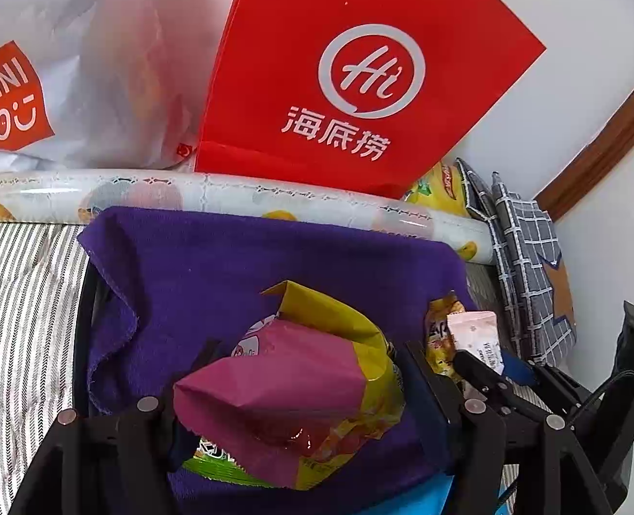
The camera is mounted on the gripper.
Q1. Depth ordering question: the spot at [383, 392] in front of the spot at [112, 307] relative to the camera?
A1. Yes.

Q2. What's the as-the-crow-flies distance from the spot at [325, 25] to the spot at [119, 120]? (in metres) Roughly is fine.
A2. 0.16 metres.

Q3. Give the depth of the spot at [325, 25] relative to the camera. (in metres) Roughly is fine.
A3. 0.16 metres.

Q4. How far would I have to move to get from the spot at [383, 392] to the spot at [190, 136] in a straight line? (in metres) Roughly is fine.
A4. 0.30 metres.

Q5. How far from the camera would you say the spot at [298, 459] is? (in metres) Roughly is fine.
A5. 0.08 metres.

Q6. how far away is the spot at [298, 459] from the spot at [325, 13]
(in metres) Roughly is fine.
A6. 0.24 metres.

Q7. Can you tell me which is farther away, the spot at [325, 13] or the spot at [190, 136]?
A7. The spot at [190, 136].

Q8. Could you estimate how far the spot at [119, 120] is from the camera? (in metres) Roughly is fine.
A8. 0.17 metres.

